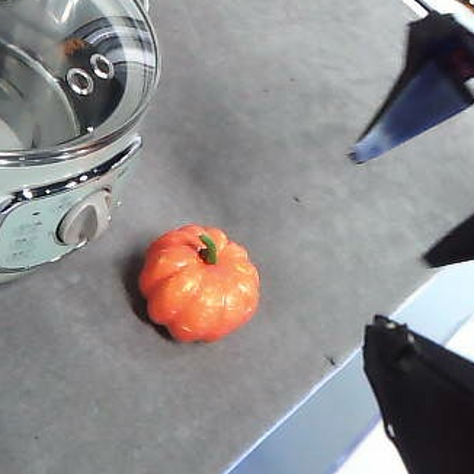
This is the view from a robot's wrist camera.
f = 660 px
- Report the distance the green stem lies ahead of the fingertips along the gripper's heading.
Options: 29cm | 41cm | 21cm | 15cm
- 29cm
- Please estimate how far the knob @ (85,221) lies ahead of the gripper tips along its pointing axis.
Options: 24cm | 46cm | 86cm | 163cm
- 24cm
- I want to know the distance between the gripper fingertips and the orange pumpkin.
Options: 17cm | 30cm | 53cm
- 30cm
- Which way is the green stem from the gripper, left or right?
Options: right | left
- right
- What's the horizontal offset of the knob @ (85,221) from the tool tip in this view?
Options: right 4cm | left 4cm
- left 4cm
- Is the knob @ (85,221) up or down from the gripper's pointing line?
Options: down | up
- down
